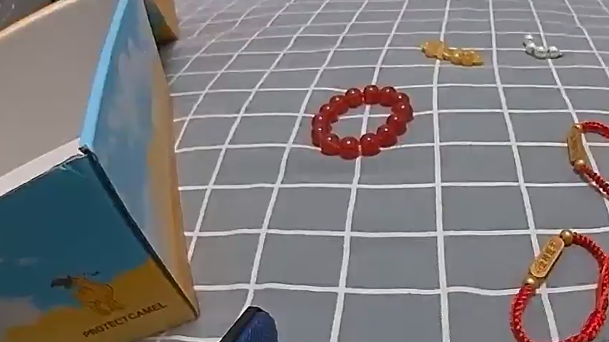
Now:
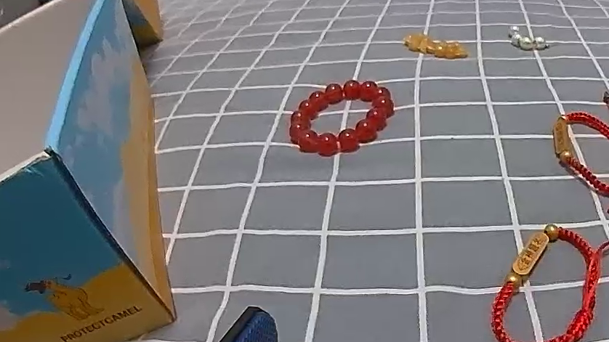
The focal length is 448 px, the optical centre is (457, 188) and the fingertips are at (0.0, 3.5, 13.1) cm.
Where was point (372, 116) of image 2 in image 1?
[392, 121]
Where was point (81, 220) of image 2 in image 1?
[112, 218]
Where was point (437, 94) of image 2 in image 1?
[454, 100]
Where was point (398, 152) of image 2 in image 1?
[418, 157]
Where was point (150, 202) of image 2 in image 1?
[172, 201]
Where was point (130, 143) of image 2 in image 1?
[154, 142]
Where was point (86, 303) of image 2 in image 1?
[112, 298]
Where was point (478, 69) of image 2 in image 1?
[494, 77]
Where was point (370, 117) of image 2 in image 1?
[390, 122]
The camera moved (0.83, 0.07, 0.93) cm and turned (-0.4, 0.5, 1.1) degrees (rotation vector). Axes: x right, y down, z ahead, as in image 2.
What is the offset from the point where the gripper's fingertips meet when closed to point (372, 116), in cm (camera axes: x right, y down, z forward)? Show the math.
Match in image 1: (392, 121)
Lens distortion: small
Without the rotation = (392, 121) rotated by (0.4, -0.5, -1.1) degrees = (387, 119)
Disparity in x = 387 - 372 = 15 px
Pixels from centre = 387 - 457 = -70 px
Depth = (focal length * move right - pixels from centre * move ahead) / disparity = (448 * 0.83 - (-70) * 0.93) / 15 = (371.84 - (-65.1)) / 15 = 436.94 / 15 = 29.1 cm
Right of the camera = (x - centre x) * depth / focal length = (372 - 457) * 29.1 / 448 = -5.5 cm
Down from the camera = (y - centre y) * depth / focal length = (116 - 188) * 29.1 / 448 = -4.7 cm
From the fingertips = (right, down, depth) - fingertips = (-5.5, -4.7, 29.1) - (0.0, 3.5, 13.1) = (-5.5, -8.2, 16.0) cm
If I closed now, would that point be between the fingertips? no
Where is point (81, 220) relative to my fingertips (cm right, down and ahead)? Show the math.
Match in image 1: (112, 218)
Lens distortion: too large to triangulate
Depth by eye: about 12.5 cm
Right of the camera: about -14.3 cm
Down from the camera: about 1.2 cm
From the fingertips = (right, down, depth) - fingertips = (-14.3, 1.2, 12.5) - (0.0, 3.5, 13.1) = (-14.3, -2.3, -0.6) cm
If I closed now, would that point be between the fingertips? no
